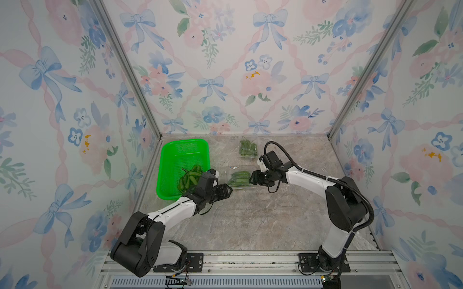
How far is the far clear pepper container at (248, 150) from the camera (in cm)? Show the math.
Real size ≈ 12.8 cm
Endpoints: (238, 148), (258, 152)
Apparent size = √((258 − 238)² + (152 − 148)²) = 20 px
Focal length ≈ 180 px
Distance = focal length × real size ÷ apparent size = 180 × 12.8 ÷ 20 = 115.2 cm
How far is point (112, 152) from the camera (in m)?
0.796
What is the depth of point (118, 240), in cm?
43.9
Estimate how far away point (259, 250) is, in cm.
79.5
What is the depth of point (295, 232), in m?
0.845
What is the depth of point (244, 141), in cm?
114.4
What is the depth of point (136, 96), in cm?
99.0
